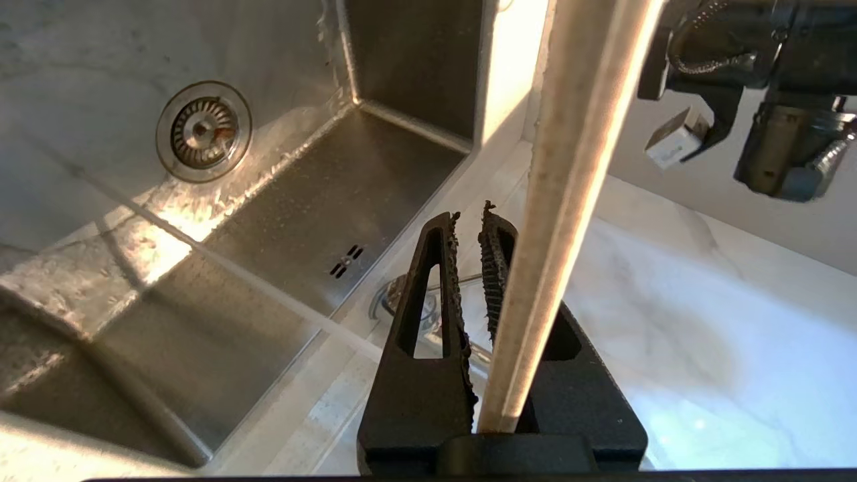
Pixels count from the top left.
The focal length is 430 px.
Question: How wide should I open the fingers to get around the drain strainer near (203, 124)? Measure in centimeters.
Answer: From the image, the width of the drain strainer near (203, 124) is estimated at 11.2 cm.

